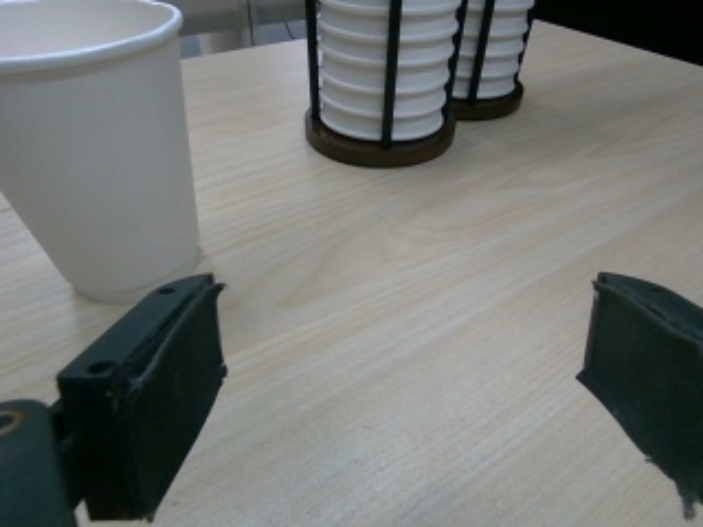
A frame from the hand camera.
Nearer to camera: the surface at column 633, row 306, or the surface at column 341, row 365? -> the surface at column 633, row 306
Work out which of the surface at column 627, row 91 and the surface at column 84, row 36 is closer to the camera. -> the surface at column 84, row 36
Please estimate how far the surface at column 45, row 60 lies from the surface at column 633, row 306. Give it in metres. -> 0.158m
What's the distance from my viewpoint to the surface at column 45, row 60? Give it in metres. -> 0.135m
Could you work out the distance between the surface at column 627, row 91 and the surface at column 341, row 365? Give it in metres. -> 0.400m
